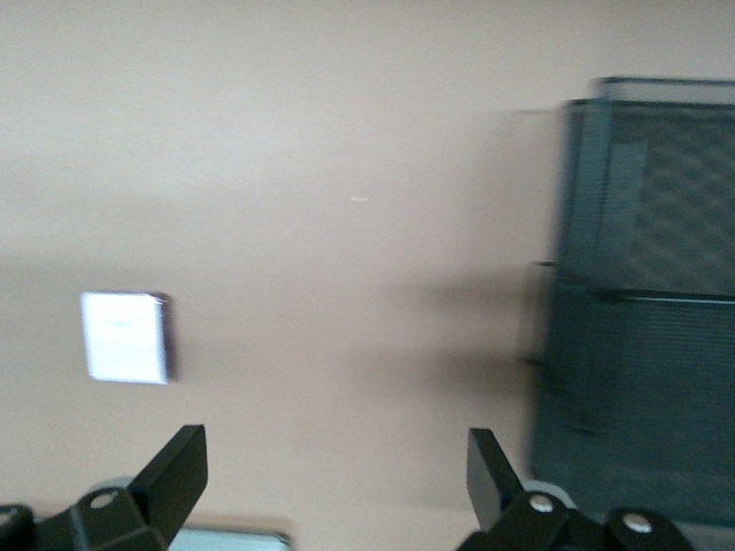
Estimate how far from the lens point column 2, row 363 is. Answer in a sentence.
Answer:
The range from the camera to point column 2, row 363 is 0.445 metres.
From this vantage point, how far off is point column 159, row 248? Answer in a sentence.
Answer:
Point column 159, row 248 sits 0.413 metres from the camera.
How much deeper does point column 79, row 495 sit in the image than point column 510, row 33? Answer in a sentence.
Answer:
Taking point column 510, row 33 as the reference, point column 79, row 495 is farther away by 0.099 metres.
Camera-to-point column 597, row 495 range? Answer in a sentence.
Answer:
Measured from the camera, point column 597, row 495 is 0.380 metres away.
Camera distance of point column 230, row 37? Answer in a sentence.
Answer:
The z-distance from the camera to point column 230, row 37 is 0.380 metres.
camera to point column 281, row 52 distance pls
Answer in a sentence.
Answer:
Seen from the camera, point column 281, row 52 lies at a depth of 0.378 metres.
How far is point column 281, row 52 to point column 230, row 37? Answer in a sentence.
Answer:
Measured point to point, point column 281, row 52 and point column 230, row 37 are 0.047 metres apart.
